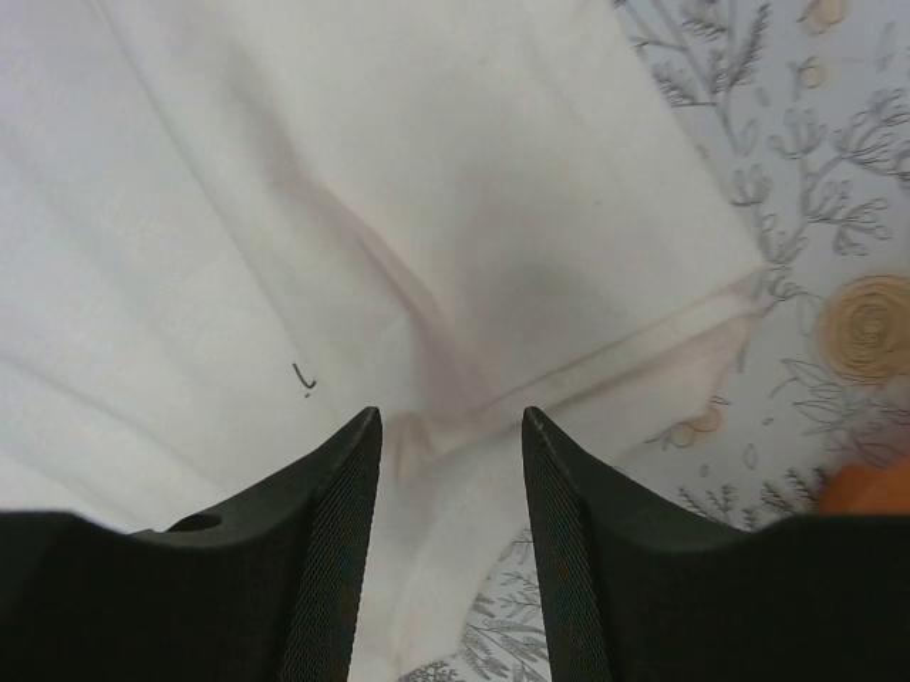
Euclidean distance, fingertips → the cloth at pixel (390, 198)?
Roughly 94mm
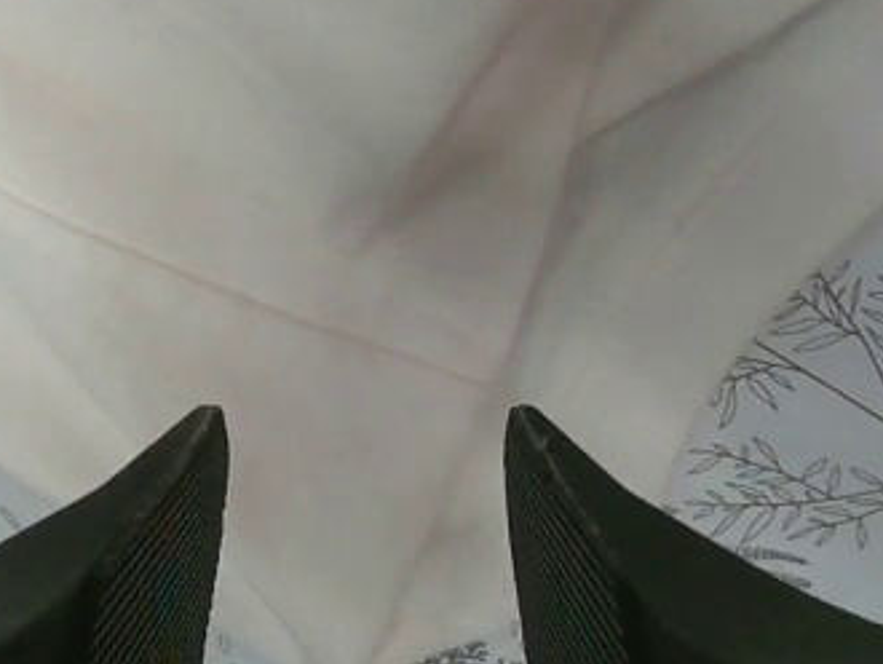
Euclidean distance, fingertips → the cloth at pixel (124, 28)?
Roughly 97mm
